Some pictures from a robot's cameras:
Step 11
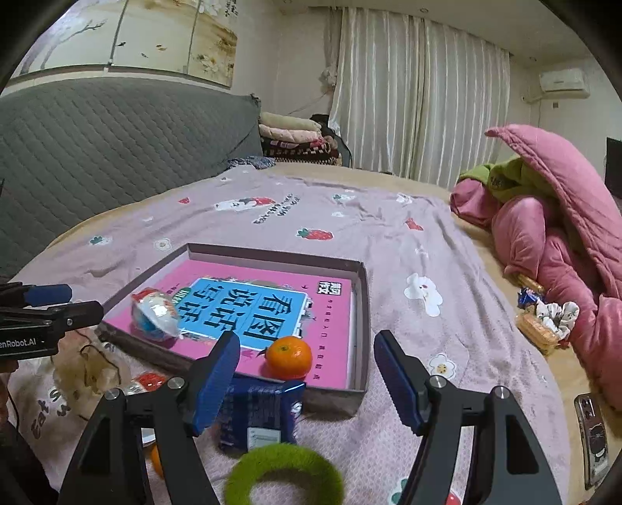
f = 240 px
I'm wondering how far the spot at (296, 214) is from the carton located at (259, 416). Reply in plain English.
I'd say 523 mm.

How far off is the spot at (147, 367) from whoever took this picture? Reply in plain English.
That's 186 mm.

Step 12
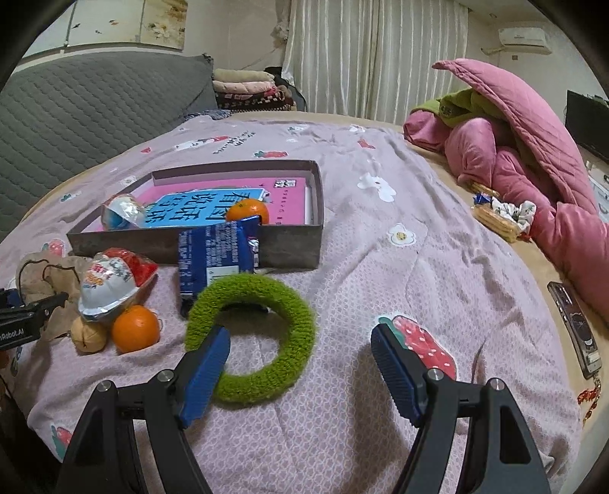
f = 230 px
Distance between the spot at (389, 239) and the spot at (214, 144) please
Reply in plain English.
Roughly 557 mm in a straight line.

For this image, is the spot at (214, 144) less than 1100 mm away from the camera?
Yes

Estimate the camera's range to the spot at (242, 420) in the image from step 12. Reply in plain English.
Looks like 100 mm.

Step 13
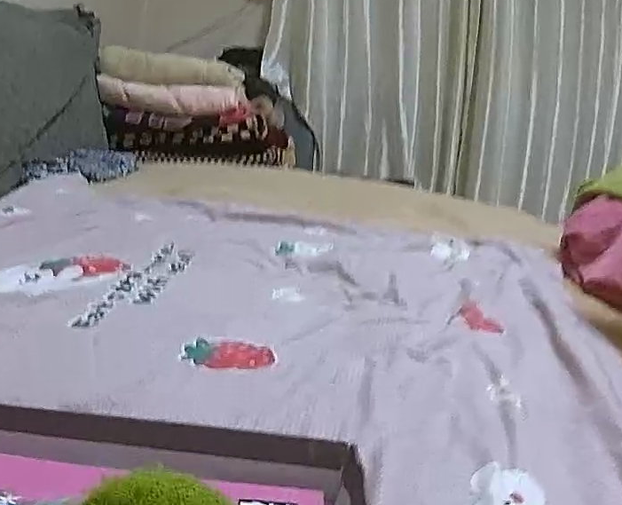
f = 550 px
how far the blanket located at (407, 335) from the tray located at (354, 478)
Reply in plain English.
Somewhere around 271 mm.

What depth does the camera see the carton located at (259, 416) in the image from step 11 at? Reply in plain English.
Approximately 135 mm.

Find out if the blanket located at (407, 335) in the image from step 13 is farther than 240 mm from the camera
Yes

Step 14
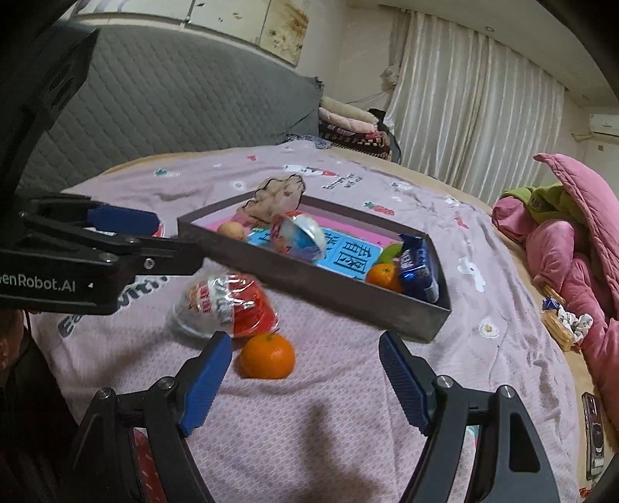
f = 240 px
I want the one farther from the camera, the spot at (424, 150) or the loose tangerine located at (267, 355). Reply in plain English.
The spot at (424, 150) is farther.

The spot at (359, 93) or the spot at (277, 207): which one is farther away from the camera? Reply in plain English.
The farther one is the spot at (359, 93).

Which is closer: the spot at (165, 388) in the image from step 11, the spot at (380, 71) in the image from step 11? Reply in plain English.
the spot at (165, 388) in the image from step 11

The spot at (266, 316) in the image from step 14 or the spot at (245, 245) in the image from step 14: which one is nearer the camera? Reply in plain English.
The spot at (266, 316) in the image from step 14 is the nearer one.

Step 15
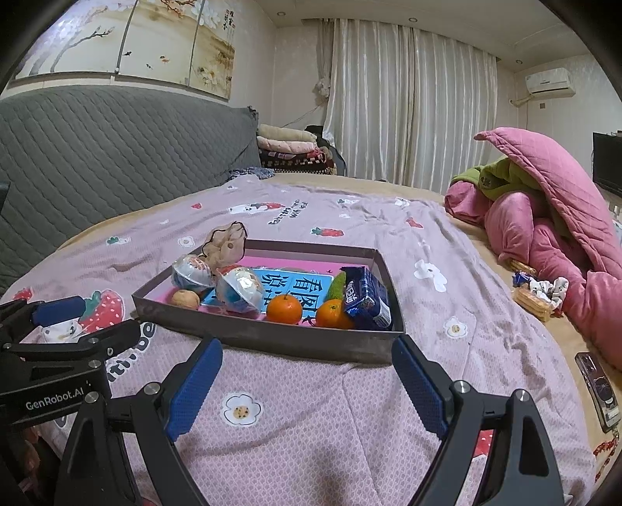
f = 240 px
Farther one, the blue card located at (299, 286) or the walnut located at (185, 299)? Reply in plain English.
The blue card, by depth.

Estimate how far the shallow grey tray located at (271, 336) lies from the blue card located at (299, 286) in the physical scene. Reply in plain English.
Close to 127 mm.

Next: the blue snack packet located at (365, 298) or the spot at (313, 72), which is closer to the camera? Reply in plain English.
Pretty sure it's the blue snack packet located at (365, 298).

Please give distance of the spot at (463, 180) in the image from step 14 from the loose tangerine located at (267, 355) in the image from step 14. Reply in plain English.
Just about 2961 mm.

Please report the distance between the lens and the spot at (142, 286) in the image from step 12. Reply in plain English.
The depth is 147 mm.

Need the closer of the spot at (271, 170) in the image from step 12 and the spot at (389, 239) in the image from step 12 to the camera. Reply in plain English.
The spot at (389, 239) in the image from step 12.

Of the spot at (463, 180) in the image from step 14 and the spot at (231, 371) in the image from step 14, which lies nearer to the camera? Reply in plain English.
Looks like the spot at (231, 371) in the image from step 14.

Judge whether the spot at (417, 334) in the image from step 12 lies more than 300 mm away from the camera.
No

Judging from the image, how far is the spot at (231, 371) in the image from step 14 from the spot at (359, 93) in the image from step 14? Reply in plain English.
It comes to 3059 mm.

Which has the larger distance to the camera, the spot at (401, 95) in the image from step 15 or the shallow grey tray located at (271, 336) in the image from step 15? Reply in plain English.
The spot at (401, 95) in the image from step 15, it's more distant.

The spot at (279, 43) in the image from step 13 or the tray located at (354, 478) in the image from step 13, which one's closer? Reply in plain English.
The tray located at (354, 478) in the image from step 13 is the nearer one.

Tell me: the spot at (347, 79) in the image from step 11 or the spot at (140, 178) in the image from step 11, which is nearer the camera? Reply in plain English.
The spot at (140, 178) in the image from step 11 sits closer.

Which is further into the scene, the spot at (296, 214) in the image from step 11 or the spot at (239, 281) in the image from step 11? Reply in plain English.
The spot at (296, 214) in the image from step 11 is farther.

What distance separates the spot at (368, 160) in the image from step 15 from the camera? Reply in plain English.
It's roughly 2574 mm from the lens.

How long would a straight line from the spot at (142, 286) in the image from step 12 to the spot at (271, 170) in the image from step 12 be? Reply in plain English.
I'd say 279 mm.

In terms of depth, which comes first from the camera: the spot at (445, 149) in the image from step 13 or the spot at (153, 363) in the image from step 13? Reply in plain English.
It looks like the spot at (153, 363) in the image from step 13 is nearer.

